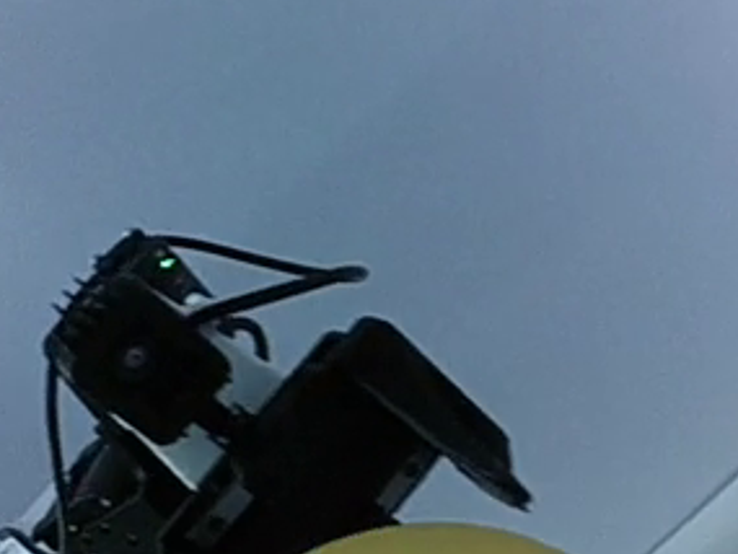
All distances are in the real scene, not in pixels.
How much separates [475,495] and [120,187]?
38.7 centimetres

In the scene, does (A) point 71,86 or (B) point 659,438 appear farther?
(B) point 659,438

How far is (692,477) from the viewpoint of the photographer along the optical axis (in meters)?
0.785

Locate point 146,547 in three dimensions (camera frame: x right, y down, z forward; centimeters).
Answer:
(-10.0, 11.9, 37.6)

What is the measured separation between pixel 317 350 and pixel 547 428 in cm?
49.2

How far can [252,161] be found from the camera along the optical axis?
2.166 feet

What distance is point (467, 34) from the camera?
666mm

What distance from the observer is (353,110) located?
665 millimetres

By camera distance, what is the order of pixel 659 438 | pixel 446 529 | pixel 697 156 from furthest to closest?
pixel 659 438 → pixel 697 156 → pixel 446 529

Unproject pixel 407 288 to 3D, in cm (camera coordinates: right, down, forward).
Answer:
(3.1, 0.9, 70.1)

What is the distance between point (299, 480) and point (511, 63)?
47.3 centimetres

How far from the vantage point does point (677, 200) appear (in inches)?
28.49

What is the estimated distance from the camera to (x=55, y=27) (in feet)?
2.015

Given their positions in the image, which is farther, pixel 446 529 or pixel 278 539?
pixel 278 539

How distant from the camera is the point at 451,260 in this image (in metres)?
0.702

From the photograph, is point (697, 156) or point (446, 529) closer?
point (446, 529)

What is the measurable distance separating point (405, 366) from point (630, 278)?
0.504 metres

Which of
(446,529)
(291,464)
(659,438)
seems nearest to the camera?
(446,529)

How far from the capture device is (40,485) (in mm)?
684

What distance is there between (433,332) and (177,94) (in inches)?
10.77

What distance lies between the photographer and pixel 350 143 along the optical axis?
670 millimetres

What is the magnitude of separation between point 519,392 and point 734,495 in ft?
0.810

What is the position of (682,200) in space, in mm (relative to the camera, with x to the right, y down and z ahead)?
(266, -65, 724)
